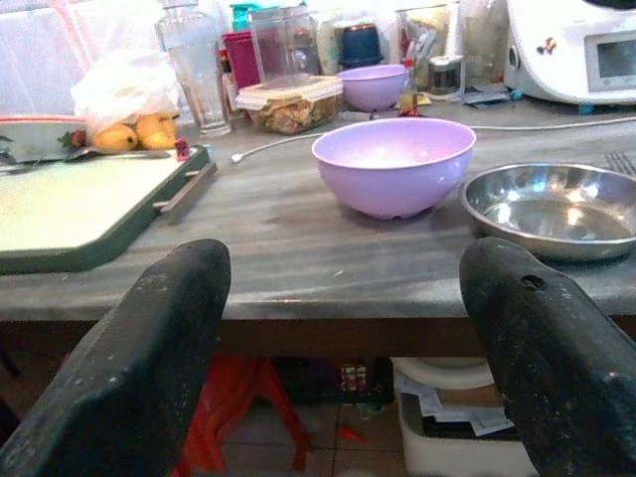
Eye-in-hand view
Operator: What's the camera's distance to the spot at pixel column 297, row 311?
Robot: ~28.4cm
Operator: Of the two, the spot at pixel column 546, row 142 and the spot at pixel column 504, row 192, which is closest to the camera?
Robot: the spot at pixel column 504, row 192
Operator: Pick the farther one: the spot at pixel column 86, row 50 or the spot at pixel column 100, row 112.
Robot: the spot at pixel column 86, row 50
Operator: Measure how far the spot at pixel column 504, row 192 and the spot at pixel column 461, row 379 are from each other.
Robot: ~45.1cm
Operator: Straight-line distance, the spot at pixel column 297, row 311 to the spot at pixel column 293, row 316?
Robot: ~0.5cm
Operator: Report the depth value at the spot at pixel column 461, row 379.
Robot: ~69.0cm
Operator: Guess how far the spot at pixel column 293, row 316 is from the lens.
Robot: ~28.6cm
